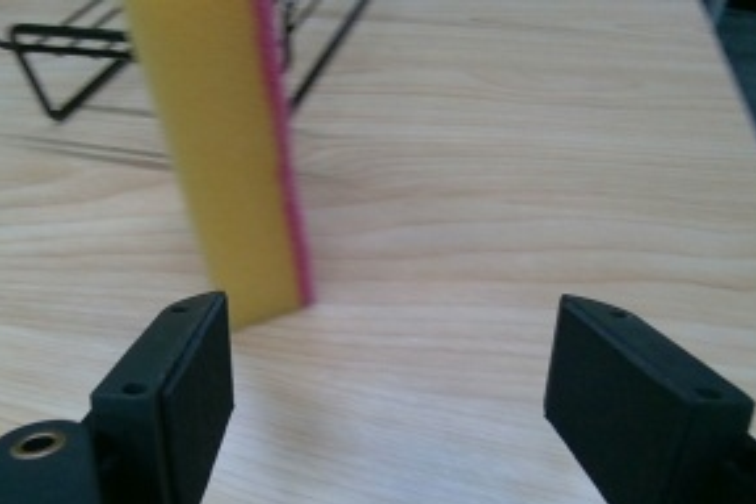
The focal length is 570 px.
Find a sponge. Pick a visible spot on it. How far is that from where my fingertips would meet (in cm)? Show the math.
Where the fingertips would meet: at (388, 348), depth ≈ 11.2 cm
Sponge: at (203, 40), depth ≈ 11.4 cm
Forward = object depth - fingertip depth = 11.4 - 11.2 = 0.2 cm
Right of the fingertips ≈ -3.7 cm
Down from the fingertips ≈ -6.2 cm
Total distance = sqrt(forward^2 + right^2 + down^2) = sqrt(0.2^2 + (-3.7)^2 + (-6.2)^2) = 7.2 cm
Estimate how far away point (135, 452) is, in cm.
7.0
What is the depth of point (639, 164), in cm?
22.1
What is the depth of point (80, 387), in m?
0.169
